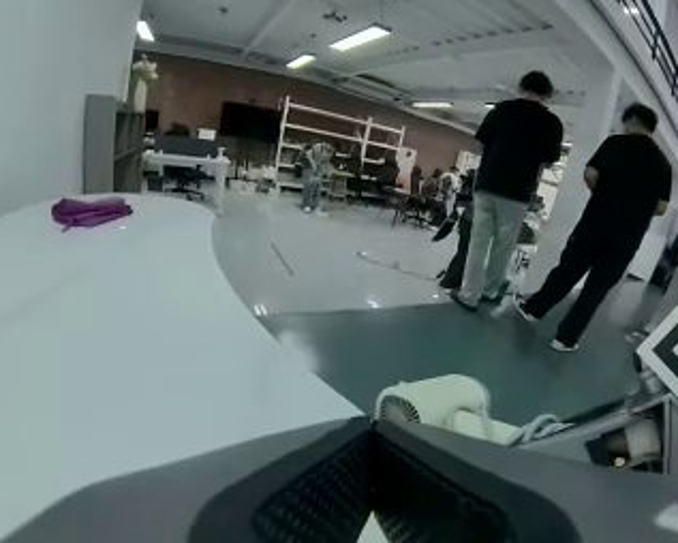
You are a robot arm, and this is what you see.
1. Distance of the surface at (x=375, y=112) relative to the surface at (x=204, y=249) (feet)?
~18.1ft
2. What's nearer the camera in this picture, the surface at (x=420, y=28) or the surface at (x=375, y=112)?
the surface at (x=420, y=28)
3. Guess how far the surface at (x=486, y=92) is from the lens. [feet]
~14.3ft
4. How far is the surface at (x=204, y=249) from me, looking through this camera (feet)?
~1.9ft
5. Taking depth into account, what's the distance between the surface at (x=420, y=28) and the surface at (x=140, y=420) (feet)?
~14.2ft
6. What's the as-the-crow-flies distance from the surface at (x=486, y=92) to the surface at (x=614, y=69) (feet)?
~8.1ft
7. which is nearer, the surface at (x=465, y=340) or the surface at (x=140, y=420)
the surface at (x=140, y=420)
8. Give the depth of the surface at (x=614, y=69) relative to the camera. [feet]
~6.8ft
